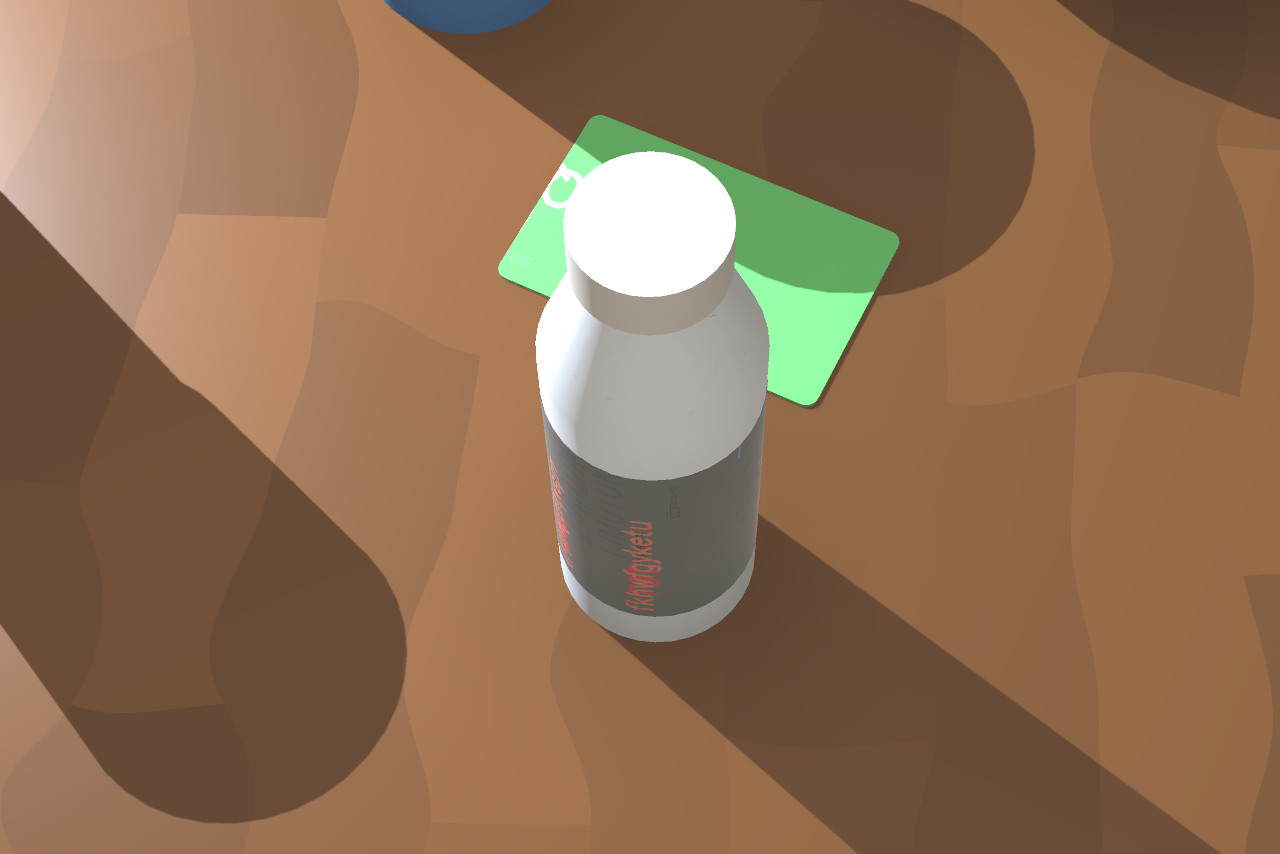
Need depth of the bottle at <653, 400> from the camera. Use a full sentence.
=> The z-distance from the camera to the bottle at <653, 400> is 15.5 inches.
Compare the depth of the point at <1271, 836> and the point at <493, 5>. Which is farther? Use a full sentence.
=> Between the point at <1271, 836> and the point at <493, 5>, the object deeper in the scene is the point at <493, 5>.
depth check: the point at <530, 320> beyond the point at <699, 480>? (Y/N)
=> Y
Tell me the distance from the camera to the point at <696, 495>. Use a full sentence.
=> The point at <696, 495> appears at a camera distance of 16.7 inches.
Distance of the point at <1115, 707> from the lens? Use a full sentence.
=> From where the picture was taken, the point at <1115, 707> is about 18.8 inches away.
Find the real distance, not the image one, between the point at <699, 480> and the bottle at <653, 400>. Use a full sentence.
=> Measured point to point, the point at <699, 480> and the bottle at <653, 400> are 1.2 inches apart.
